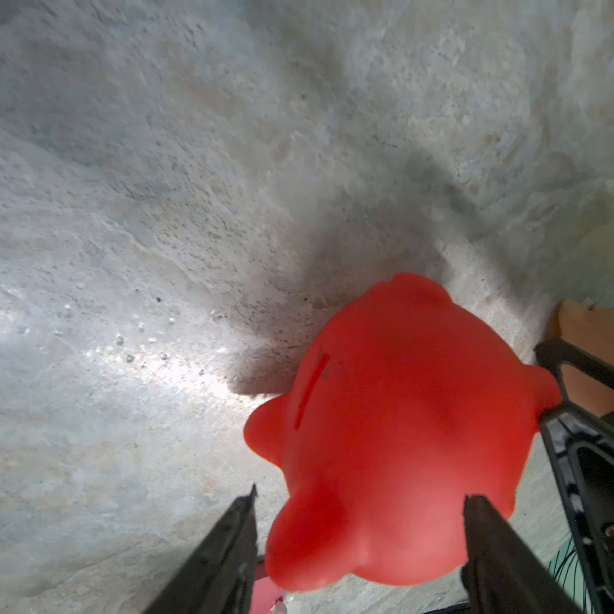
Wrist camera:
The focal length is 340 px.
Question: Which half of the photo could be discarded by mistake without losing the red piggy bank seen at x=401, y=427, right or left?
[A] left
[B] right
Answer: [A]

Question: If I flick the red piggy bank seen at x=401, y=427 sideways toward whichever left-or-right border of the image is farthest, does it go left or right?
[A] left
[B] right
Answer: [A]

